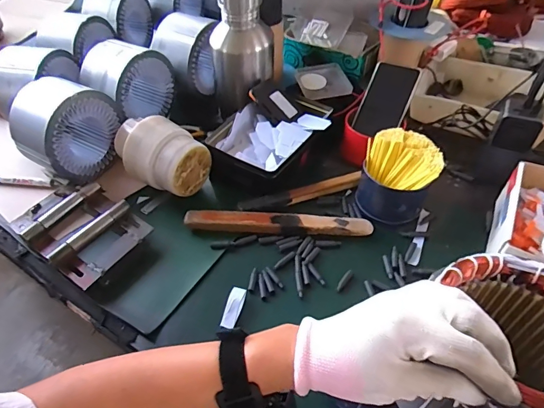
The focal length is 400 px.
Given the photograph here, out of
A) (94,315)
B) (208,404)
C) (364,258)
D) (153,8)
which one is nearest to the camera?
(208,404)

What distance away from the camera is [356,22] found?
908mm

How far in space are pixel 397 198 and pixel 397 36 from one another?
400mm

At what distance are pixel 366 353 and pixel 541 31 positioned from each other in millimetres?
1204

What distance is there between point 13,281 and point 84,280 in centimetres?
114.1

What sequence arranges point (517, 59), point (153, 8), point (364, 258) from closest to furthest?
point (364, 258), point (517, 59), point (153, 8)

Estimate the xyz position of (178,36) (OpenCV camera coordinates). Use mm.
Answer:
(-207, -367, 867)

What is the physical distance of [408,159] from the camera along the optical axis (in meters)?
0.604

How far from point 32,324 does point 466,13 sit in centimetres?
171.5

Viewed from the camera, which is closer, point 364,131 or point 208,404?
point 208,404

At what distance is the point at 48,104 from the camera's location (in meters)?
0.655

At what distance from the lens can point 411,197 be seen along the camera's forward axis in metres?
0.610

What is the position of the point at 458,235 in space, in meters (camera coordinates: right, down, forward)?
(0.274, 0.047, 0.618)

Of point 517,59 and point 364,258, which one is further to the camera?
point 517,59

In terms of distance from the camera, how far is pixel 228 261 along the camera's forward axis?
575 mm

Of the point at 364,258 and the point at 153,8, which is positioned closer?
the point at 364,258

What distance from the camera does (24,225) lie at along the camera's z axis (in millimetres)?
587

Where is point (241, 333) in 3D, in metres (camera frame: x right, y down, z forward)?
(-0.027, 0.110, 0.333)

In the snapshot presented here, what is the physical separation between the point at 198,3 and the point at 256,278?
0.872 m

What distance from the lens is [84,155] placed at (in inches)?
26.07

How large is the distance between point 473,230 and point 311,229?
0.242m

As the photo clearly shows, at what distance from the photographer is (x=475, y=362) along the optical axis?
26.7 cm

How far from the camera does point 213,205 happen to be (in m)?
0.679
